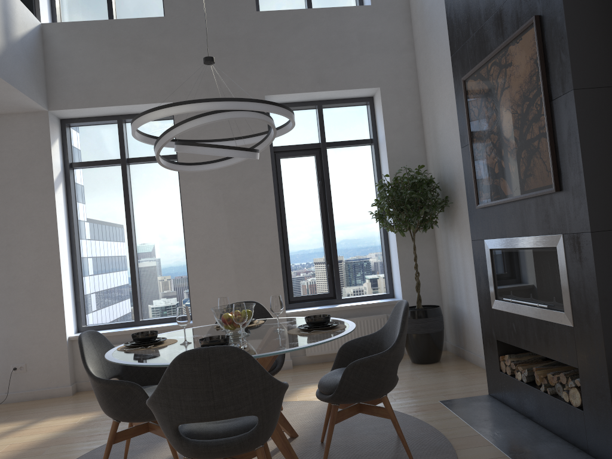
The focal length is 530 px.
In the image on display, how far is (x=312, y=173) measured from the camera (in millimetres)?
6323

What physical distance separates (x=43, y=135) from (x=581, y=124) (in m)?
5.11

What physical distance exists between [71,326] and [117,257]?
2.92 feet

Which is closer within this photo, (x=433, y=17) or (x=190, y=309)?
(x=433, y=17)

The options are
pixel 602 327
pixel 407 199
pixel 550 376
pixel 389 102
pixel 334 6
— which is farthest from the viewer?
pixel 334 6

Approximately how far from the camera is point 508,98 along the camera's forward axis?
131 inches

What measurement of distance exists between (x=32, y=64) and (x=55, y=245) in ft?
6.07

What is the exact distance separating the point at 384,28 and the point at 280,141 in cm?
174

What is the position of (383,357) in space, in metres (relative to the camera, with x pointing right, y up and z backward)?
(0.43, -0.70, -2.91)

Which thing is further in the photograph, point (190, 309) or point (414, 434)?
point (190, 309)

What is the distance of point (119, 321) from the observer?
6.03 m

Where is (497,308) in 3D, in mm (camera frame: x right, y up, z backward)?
(1377, -565, -3810)

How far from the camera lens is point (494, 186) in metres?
3.65

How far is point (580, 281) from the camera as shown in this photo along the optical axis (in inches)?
110

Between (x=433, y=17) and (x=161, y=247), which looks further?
(x=161, y=247)

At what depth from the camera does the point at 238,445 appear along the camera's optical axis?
7.60 feet

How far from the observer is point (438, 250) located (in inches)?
231

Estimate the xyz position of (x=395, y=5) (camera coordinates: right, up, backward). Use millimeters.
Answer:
(1024, 2548, -6034)

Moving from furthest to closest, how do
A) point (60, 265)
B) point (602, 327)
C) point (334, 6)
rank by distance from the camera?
point (334, 6)
point (60, 265)
point (602, 327)

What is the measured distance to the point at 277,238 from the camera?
19.0 ft

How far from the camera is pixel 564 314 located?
2.97m

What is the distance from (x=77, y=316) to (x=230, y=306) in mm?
3252

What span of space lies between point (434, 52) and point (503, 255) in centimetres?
266
